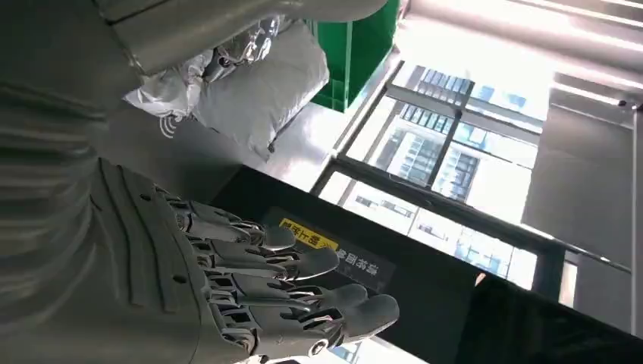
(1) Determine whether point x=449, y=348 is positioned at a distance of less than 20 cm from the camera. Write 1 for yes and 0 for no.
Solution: 0
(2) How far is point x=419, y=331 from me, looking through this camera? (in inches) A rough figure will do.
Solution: About 16 in
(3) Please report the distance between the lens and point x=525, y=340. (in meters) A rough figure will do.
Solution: About 0.39 m
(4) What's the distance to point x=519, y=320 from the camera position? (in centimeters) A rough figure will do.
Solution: About 41 cm
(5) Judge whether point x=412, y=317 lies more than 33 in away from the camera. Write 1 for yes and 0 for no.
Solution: 0
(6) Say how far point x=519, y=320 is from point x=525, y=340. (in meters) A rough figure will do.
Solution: About 0.02 m
